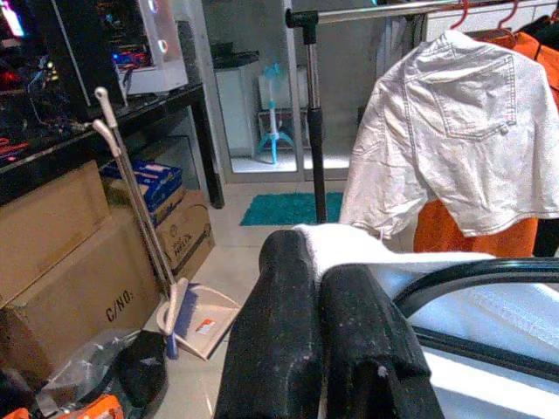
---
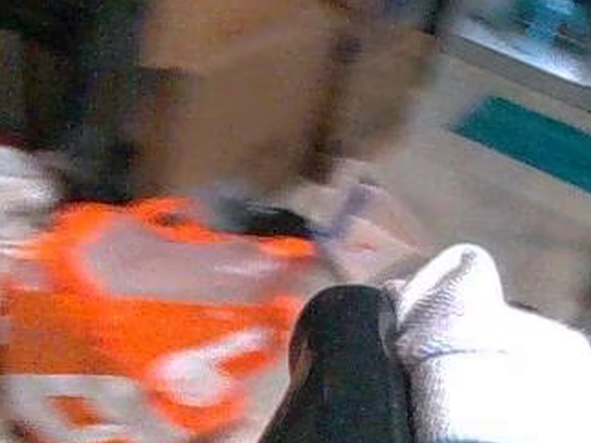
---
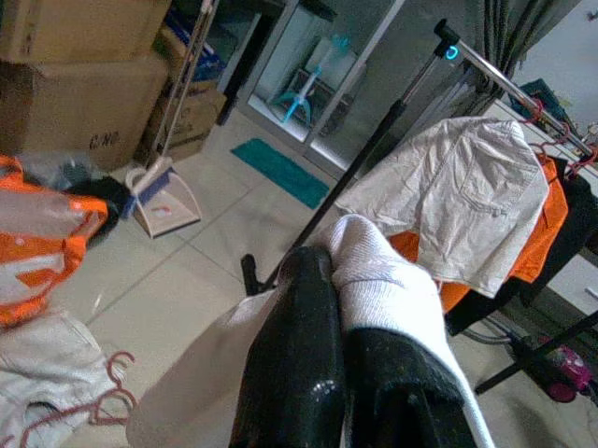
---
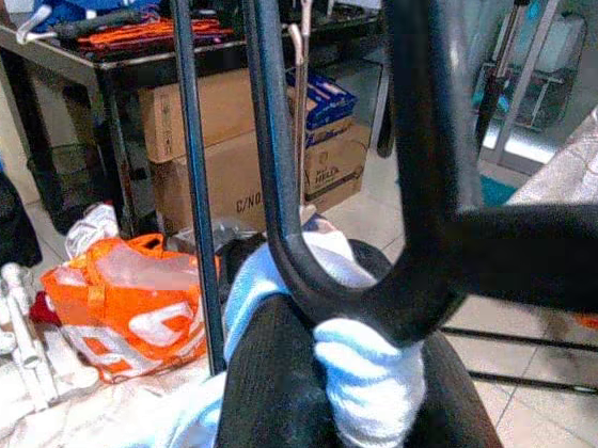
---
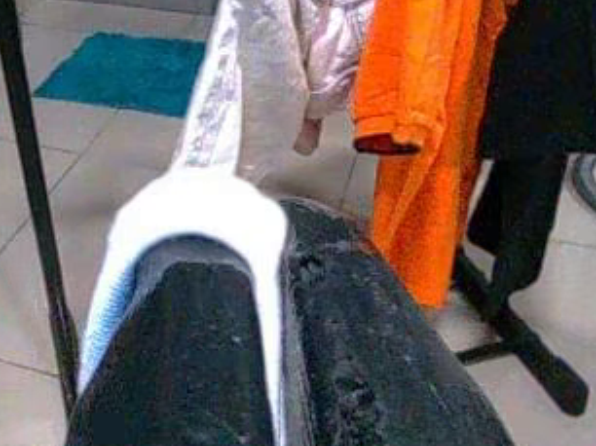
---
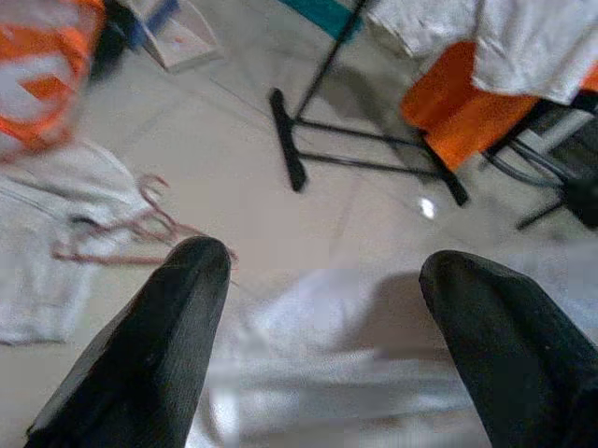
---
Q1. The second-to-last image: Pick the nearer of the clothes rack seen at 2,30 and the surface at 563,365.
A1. clothes rack seen at 2,30

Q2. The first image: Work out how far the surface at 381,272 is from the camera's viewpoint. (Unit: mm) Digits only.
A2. 91

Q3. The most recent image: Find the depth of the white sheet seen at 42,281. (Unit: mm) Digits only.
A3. 625

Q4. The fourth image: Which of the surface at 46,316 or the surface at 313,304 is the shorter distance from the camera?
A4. surface at 313,304

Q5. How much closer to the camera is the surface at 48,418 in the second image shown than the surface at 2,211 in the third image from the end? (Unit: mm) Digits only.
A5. 305

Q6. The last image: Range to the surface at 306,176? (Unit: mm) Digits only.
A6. 1042

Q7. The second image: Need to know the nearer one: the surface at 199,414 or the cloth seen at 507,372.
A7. cloth seen at 507,372

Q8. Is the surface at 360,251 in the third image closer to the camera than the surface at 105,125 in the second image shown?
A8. yes

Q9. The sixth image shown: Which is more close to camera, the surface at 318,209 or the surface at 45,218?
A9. surface at 45,218

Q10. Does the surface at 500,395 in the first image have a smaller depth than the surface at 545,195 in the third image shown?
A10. yes

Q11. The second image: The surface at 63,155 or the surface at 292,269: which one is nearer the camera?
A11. surface at 292,269

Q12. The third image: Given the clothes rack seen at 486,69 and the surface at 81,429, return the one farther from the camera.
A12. clothes rack seen at 486,69

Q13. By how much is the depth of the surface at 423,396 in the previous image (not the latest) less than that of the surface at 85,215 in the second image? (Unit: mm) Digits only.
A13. 857

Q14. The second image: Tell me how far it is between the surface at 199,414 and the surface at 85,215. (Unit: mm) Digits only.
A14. 286

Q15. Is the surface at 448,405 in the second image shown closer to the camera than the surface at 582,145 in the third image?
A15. yes

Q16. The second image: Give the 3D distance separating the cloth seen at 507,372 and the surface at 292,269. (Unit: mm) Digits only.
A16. 865

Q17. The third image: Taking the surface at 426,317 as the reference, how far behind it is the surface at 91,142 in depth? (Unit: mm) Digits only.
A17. 972

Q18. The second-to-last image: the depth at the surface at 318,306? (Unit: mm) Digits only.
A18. 75

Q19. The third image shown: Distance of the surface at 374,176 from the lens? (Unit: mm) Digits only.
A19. 1095

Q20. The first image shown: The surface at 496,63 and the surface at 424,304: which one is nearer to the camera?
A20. surface at 424,304

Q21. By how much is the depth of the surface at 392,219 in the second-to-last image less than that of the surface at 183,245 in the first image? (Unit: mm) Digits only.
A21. 444

